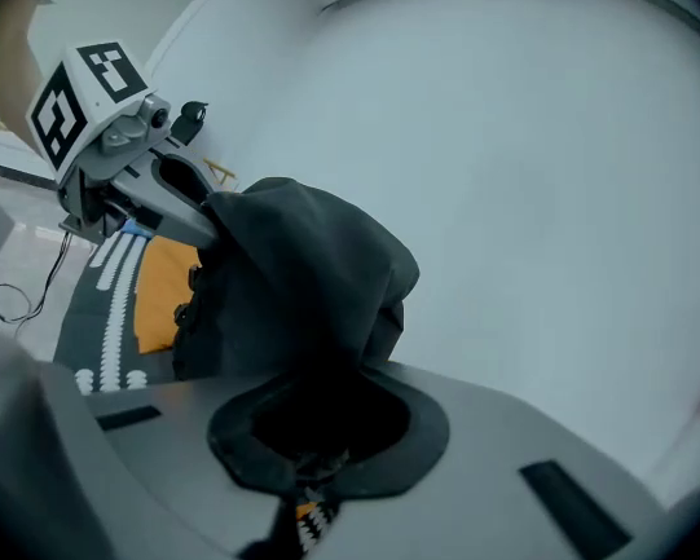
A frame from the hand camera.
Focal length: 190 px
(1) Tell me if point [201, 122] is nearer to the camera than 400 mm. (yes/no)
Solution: no
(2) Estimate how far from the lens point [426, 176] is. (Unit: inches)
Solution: It's about 20.4 in away.
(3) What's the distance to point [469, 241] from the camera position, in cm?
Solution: Looks like 48.6 cm.
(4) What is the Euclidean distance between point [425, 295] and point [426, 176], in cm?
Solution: Just about 35.2 cm.
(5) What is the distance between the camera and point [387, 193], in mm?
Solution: 570 mm from the camera.
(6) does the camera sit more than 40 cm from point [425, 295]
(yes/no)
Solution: yes
